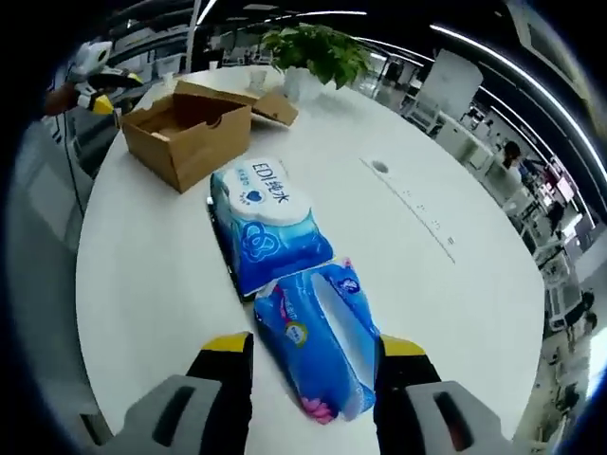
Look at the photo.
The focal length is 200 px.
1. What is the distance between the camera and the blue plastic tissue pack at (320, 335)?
124 mm
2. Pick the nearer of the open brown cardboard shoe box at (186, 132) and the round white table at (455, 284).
the open brown cardboard shoe box
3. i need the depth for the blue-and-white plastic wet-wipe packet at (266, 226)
166 mm
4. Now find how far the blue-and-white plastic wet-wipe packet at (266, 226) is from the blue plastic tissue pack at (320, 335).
97 mm
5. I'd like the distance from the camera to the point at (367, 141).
464 mm
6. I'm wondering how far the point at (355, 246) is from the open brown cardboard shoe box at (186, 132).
269 mm
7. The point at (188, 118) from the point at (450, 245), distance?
624 mm
